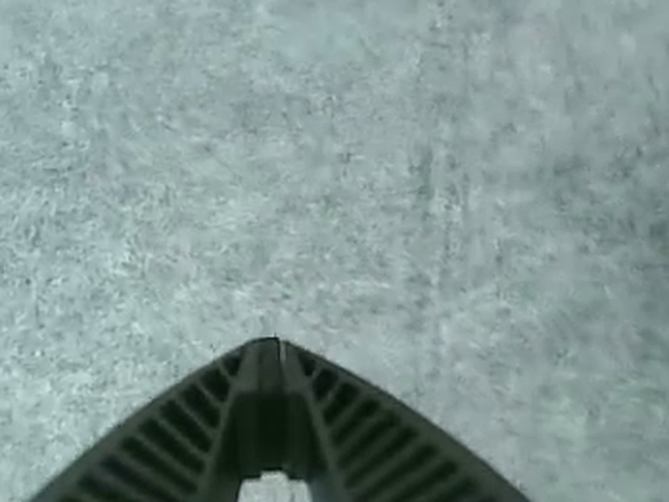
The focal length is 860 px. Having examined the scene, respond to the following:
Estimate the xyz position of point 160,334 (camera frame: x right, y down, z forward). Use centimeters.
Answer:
(-5.7, 2.7, 28.6)

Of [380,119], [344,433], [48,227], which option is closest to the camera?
[344,433]

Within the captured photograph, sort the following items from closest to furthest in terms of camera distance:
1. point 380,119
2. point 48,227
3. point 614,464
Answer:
point 614,464, point 380,119, point 48,227

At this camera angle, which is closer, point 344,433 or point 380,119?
point 344,433

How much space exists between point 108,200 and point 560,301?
155 mm

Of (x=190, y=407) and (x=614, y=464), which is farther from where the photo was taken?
(x=614, y=464)

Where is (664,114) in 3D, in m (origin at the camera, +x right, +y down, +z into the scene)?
(0.096, -0.040, 0.251)

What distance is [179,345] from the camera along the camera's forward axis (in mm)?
284

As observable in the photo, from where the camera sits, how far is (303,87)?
0.935ft

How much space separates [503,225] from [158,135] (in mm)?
123

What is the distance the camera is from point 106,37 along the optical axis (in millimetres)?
310

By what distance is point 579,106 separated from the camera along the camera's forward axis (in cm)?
25.8

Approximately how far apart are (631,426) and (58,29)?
23.8 centimetres

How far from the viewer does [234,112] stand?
0.954ft

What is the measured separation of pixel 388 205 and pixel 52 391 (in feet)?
0.427

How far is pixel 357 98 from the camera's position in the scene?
0.279 metres

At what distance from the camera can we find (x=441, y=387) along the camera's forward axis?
257mm

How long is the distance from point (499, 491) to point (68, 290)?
231mm

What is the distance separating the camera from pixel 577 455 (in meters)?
0.243

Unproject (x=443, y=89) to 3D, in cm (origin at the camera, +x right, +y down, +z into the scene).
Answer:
(3.4, -5.1, 27.1)

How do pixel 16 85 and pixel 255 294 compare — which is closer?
pixel 255 294

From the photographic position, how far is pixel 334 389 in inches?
4.67

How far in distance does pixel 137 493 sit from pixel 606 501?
17.6cm
